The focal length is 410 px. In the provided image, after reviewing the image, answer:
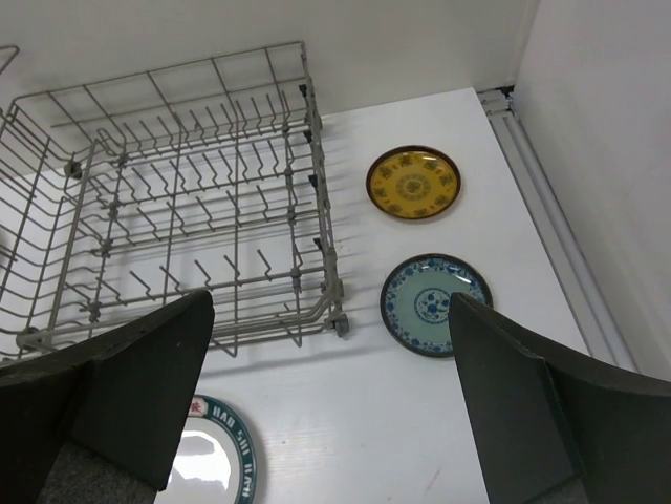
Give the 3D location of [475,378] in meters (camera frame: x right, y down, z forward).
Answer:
(0.038, 0.037, 0.119)

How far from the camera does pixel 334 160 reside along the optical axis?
0.73 m

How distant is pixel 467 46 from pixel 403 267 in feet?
1.33

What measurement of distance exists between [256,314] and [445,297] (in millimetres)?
269

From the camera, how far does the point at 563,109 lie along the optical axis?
62.5cm

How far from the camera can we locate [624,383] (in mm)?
68

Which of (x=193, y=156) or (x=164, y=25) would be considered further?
(x=193, y=156)

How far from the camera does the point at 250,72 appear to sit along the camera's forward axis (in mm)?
686

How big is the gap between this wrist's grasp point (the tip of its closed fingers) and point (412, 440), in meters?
0.42

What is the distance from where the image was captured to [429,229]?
63.6 cm

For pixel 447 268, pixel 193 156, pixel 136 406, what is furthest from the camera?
pixel 193 156

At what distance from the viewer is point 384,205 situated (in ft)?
2.17

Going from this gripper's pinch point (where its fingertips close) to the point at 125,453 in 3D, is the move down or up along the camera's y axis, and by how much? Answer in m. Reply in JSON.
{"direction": "down", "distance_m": 0.027}

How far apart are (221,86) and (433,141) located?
0.38m

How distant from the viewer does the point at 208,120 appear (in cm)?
75.3

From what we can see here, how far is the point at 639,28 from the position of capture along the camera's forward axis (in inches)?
17.67

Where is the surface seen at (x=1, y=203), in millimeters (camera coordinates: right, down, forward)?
(-658, -88, 780)

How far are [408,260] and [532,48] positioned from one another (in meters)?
0.43

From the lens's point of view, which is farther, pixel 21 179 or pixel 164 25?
pixel 21 179

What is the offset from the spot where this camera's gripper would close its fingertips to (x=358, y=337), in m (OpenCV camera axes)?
(0.024, 0.103, 0.419)

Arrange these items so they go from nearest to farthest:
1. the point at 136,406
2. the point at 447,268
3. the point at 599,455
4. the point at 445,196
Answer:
the point at 599,455
the point at 136,406
the point at 447,268
the point at 445,196

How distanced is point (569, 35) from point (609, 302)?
378 mm

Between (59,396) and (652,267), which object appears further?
(652,267)

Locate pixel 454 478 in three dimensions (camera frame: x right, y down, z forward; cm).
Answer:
(12.7, 26.5, 47.2)

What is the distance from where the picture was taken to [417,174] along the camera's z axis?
0.69 meters

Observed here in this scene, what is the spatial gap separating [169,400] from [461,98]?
0.77 m

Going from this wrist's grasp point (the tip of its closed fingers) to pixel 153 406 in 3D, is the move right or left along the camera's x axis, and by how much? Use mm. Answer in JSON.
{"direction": "left", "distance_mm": 43}
